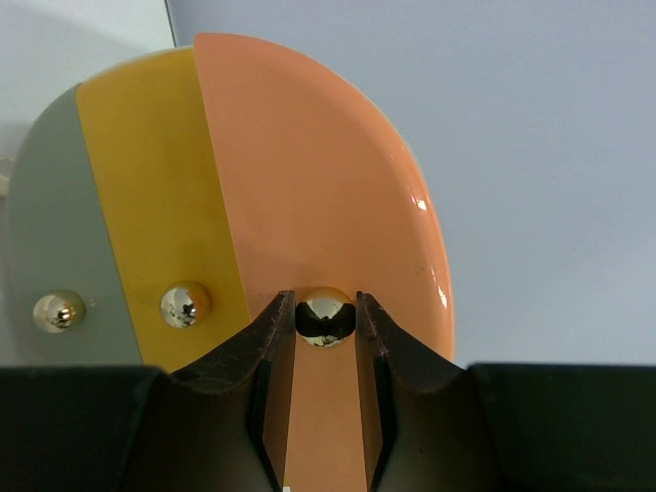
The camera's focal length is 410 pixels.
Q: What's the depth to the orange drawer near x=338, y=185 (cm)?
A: Roughly 16.2 cm.
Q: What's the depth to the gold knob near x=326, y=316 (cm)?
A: Roughly 13.9 cm.
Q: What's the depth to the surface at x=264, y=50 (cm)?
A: Roughly 16.4 cm.
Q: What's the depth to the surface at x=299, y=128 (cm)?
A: Roughly 16.2 cm.
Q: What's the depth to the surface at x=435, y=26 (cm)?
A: Roughly 43.5 cm.
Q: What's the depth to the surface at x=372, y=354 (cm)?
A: Roughly 8.9 cm.
